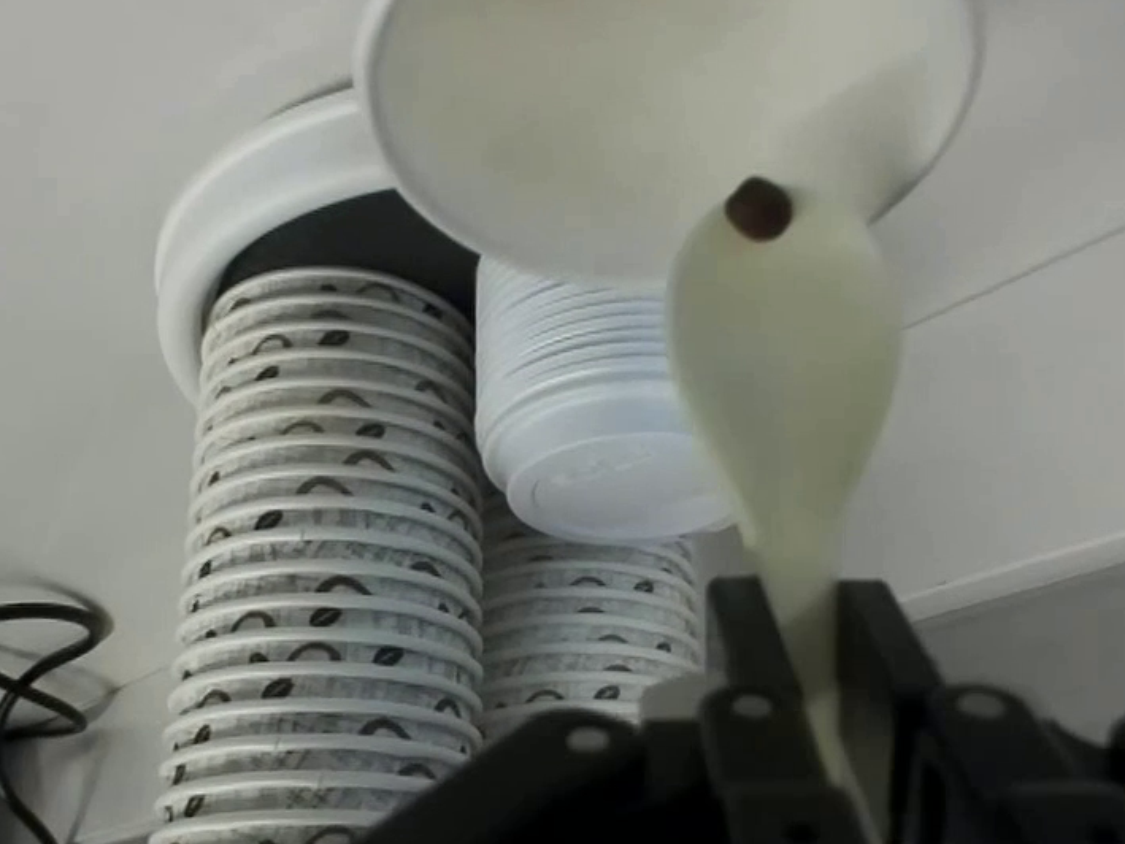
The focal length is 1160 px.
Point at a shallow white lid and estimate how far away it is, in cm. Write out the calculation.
Pixel: (608, 69)
Edge pixels: (365, 105), (965, 105)
Size in the image = 965 - 365 = 600 px
Real size ≈ 9.4 cm
Depth = focal length × real size / size in the image = 1160 × 9.4 / 600 = 18.2 cm
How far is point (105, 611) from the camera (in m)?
0.744
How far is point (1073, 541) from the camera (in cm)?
42.6
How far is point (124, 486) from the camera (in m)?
0.565
